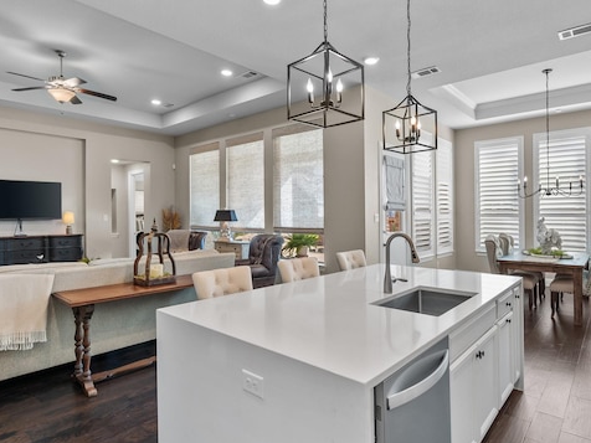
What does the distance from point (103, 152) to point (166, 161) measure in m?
1.36

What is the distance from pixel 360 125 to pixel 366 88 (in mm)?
490

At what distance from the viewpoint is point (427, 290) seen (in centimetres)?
247

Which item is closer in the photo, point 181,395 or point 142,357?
point 181,395

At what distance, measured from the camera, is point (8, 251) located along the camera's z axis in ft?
20.6

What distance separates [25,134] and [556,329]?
8.49 metres

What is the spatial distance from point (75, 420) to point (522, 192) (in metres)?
7.01

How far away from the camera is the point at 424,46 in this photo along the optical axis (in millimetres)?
3815

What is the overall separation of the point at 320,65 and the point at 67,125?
5357mm

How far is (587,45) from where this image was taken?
369 cm

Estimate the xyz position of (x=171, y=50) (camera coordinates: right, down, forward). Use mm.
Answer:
(-1527, -2131, 4823)

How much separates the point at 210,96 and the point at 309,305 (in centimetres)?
560

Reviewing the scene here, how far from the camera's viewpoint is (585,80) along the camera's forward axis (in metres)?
5.36

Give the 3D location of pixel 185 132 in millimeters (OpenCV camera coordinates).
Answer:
(-2365, -1940, 8425)

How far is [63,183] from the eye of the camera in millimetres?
7326

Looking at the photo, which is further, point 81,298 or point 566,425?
point 81,298

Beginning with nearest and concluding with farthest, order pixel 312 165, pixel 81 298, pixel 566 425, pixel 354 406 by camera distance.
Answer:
pixel 354 406 → pixel 566 425 → pixel 81 298 → pixel 312 165

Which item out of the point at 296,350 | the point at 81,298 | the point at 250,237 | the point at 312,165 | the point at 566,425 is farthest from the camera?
the point at 250,237

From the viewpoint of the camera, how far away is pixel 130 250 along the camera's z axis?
942 centimetres

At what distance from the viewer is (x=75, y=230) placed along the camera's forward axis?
7.41 meters

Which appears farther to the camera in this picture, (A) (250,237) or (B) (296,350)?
(A) (250,237)

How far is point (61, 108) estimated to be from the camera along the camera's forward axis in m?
6.75

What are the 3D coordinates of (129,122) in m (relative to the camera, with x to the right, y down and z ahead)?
(-3.22, -1.94, 7.63)
